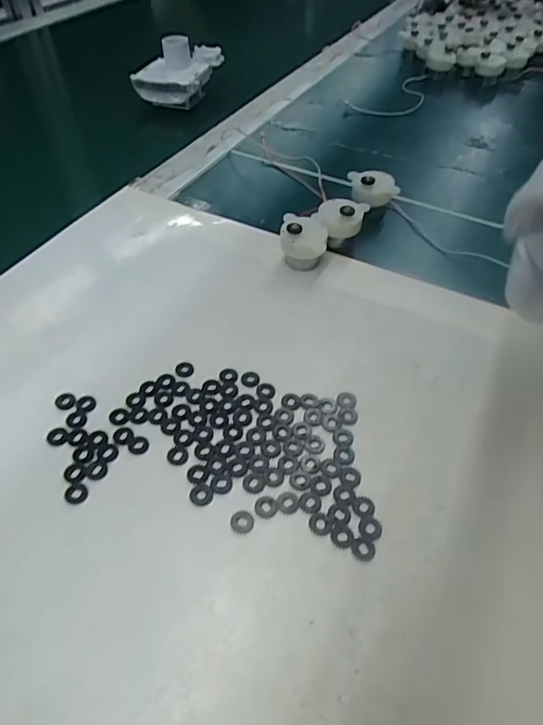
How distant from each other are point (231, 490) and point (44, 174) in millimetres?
843

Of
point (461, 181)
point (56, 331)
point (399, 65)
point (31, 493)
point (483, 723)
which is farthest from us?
point (399, 65)

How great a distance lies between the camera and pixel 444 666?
0.180 metres

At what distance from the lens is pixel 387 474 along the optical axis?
0.766ft

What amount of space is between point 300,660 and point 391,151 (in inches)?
16.71

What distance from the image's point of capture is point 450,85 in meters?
0.548

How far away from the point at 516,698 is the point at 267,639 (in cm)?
9.3

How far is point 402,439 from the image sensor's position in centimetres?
24.6

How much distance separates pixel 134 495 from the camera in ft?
0.734

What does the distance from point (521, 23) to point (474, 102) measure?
210 millimetres

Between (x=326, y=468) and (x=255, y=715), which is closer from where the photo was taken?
(x=255, y=715)

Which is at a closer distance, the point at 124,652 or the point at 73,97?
the point at 124,652

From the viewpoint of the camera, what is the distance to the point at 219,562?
205mm

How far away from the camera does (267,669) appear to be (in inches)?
7.13

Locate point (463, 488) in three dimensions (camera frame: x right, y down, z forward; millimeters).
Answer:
(92, 60, 223)

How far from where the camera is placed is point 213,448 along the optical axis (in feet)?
0.787

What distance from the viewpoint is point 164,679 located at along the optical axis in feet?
0.583

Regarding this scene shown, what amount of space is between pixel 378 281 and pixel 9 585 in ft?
0.895

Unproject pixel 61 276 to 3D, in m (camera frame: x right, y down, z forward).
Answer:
(-0.147, -0.060, 0.326)

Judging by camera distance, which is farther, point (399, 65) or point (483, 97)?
point (399, 65)

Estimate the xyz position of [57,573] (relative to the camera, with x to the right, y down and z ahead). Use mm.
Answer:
(-92, 90, 200)

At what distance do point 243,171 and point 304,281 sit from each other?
17.0cm

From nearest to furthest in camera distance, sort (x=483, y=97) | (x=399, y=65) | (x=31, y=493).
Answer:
(x=31, y=493) → (x=483, y=97) → (x=399, y=65)
